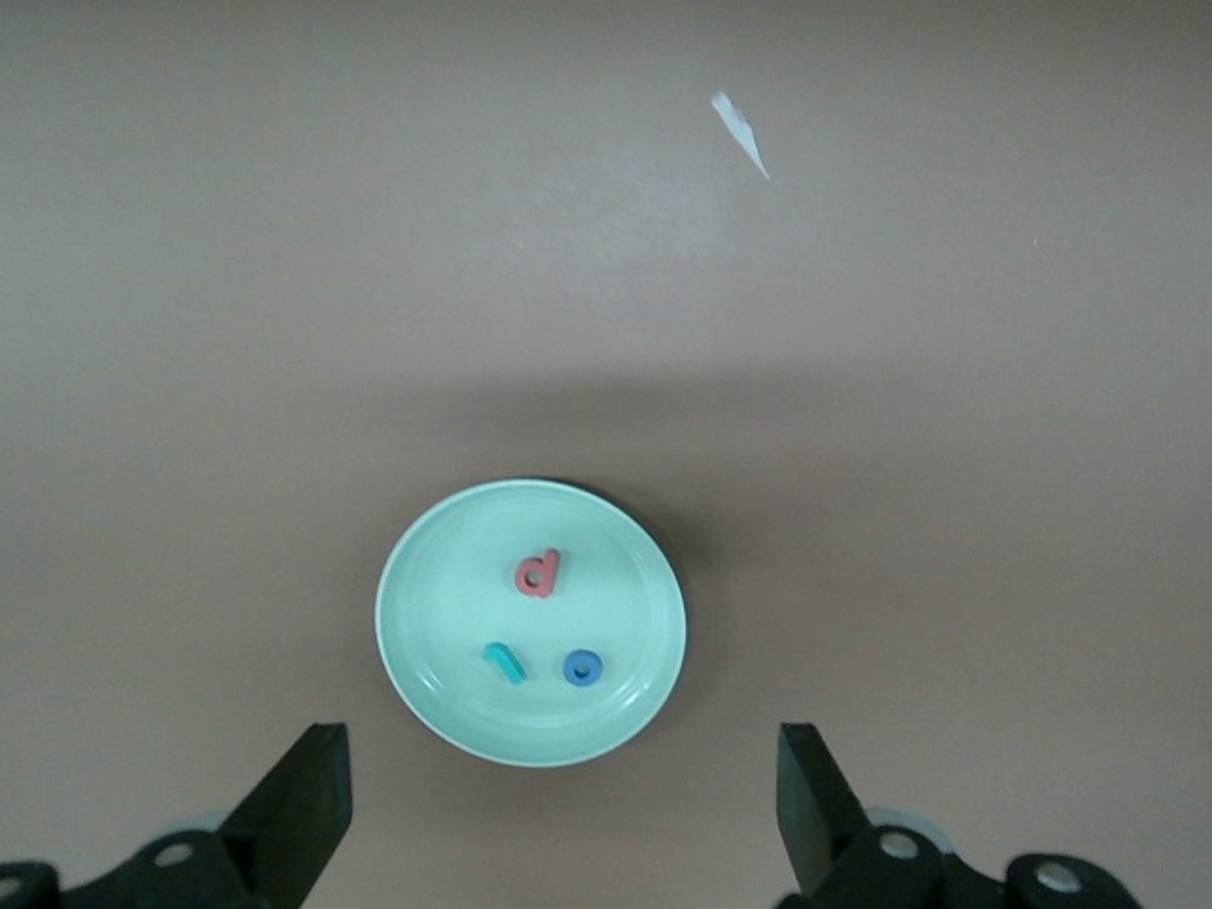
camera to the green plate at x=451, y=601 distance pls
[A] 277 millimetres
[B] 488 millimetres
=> [B]
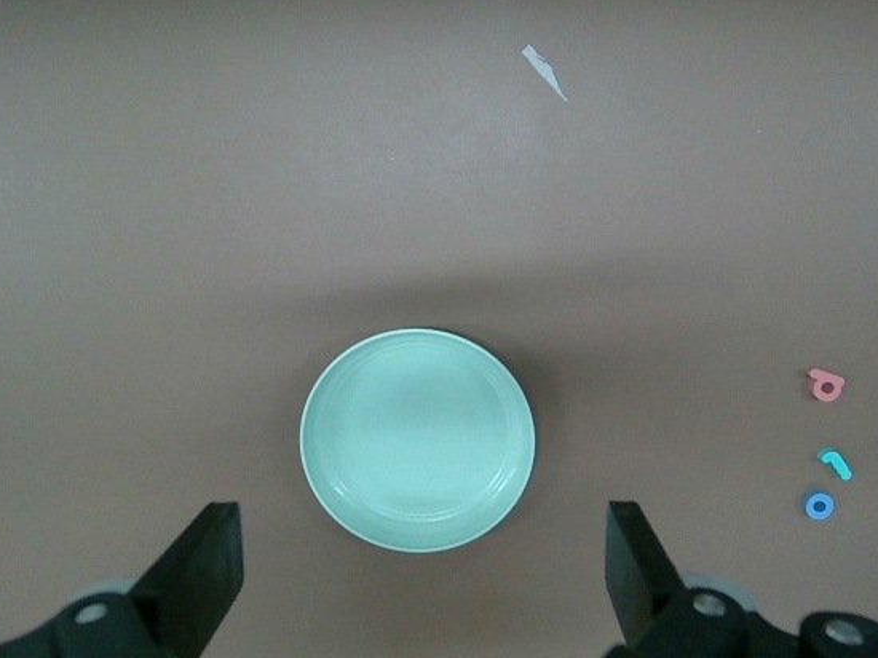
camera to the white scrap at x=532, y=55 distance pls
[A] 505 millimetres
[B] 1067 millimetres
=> [A]
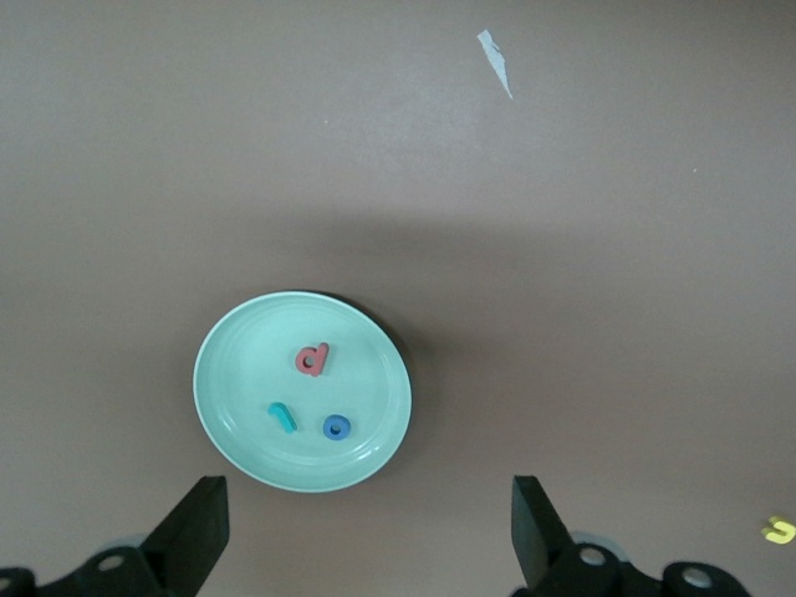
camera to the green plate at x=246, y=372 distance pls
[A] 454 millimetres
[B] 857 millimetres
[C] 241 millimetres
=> [A]
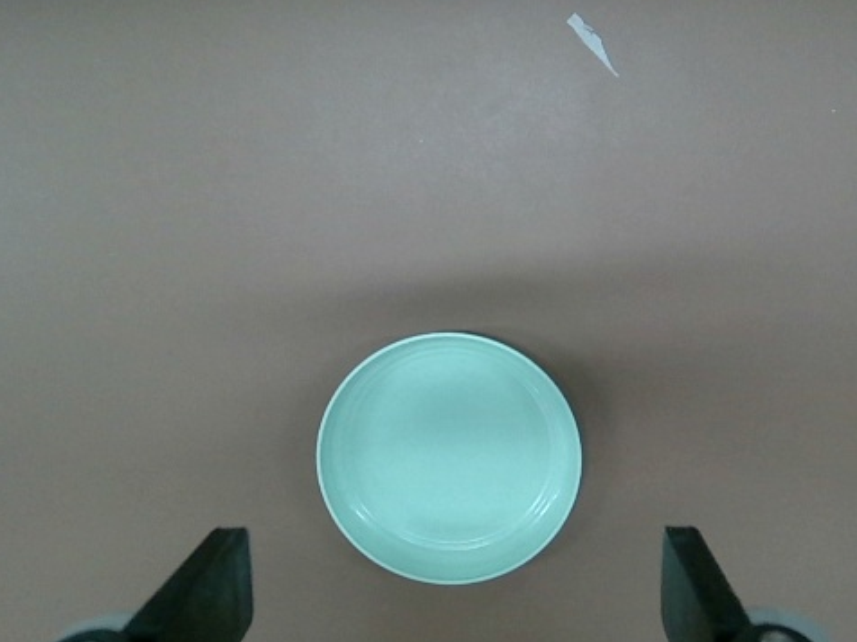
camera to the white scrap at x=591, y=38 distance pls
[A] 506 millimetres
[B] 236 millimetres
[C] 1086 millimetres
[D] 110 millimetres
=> [A]
